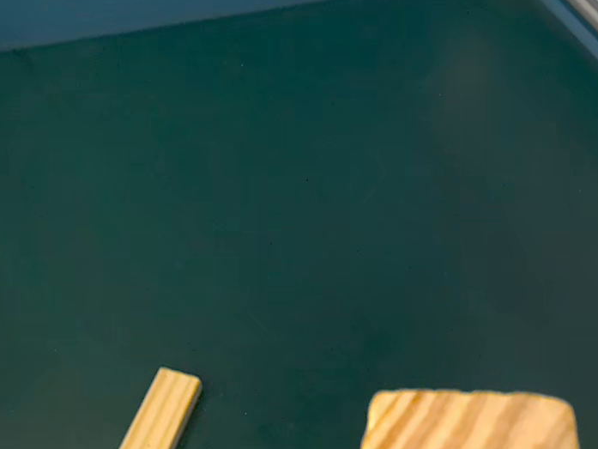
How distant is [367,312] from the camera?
48.2cm

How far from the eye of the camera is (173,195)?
0.556 m

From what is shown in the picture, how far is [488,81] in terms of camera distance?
2.149ft

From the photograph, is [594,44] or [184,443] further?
[594,44]

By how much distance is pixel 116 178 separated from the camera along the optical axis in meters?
0.569

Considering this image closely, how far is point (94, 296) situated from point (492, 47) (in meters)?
0.514

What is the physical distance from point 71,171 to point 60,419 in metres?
0.216

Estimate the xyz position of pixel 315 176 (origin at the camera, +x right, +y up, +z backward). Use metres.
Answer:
(0.021, 0.045, -0.570)

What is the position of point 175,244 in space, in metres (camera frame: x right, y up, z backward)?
(-0.096, -0.014, -0.526)

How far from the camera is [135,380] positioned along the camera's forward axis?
17.96 inches

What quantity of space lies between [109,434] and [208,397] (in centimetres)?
6.5

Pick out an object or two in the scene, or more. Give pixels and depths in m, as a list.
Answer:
- loose tan bar (160, 421): 0.424 m

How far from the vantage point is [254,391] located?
17.60 inches

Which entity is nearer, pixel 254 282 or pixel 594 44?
pixel 254 282

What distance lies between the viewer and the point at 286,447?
422mm

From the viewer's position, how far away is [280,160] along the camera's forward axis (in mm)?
582

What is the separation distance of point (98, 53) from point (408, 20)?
14.07 inches

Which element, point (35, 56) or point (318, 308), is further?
point (35, 56)
